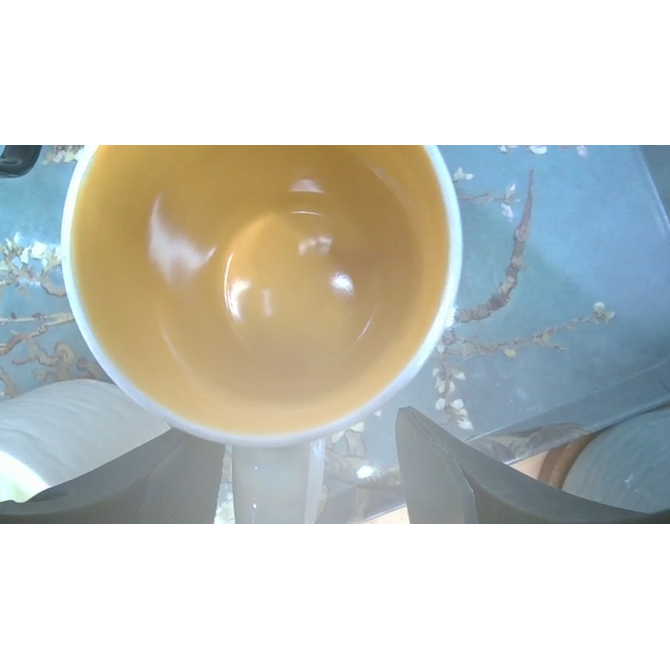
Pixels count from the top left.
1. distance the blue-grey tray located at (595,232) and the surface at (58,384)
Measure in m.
0.256 m
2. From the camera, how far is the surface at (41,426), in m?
0.152 m
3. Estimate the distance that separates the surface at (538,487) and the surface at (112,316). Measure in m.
0.095 m
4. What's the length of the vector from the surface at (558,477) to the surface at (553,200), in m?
0.130 m
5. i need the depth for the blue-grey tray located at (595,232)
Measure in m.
0.215 m
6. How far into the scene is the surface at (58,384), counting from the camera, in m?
0.198 m
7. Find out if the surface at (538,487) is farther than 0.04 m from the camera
yes
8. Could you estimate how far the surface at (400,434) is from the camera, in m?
0.132 m
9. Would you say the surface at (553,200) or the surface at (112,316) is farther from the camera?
the surface at (553,200)
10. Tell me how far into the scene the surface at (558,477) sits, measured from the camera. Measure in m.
0.217 m
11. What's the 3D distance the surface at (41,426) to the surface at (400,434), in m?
0.124 m
